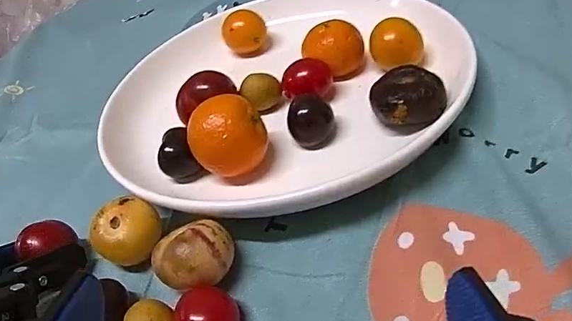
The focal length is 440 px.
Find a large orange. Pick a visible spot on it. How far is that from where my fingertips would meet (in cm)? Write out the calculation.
Where the fingertips would meet: at (281, 273), depth ≈ 12.9 cm
Large orange: at (225, 129), depth ≈ 23.0 cm
Forward = object depth - fingertip depth = 23.0 - 12.9 = 10.1 cm
Right of the fingertips ≈ -2.8 cm
Down from the fingertips ≈ -4.9 cm
Straight-line distance = √(forward² + right² + down²) = √(10.1² + (-2.8)² + (-4.9)²) = 11.6 cm
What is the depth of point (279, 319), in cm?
18.4
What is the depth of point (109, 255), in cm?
21.6
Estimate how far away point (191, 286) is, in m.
0.188
